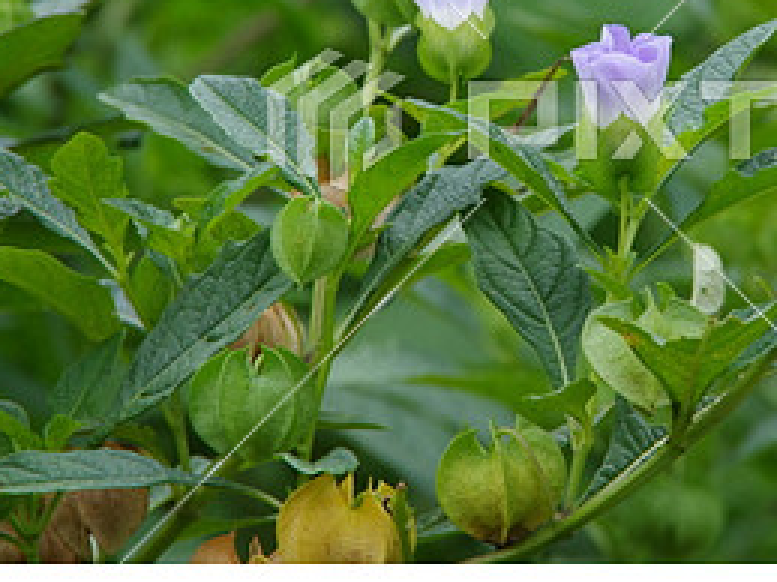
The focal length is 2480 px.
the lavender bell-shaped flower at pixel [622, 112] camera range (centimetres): 55
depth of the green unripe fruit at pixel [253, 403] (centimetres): 54
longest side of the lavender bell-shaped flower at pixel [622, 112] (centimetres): 4
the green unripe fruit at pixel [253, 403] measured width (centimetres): 3
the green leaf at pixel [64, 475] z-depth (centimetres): 53
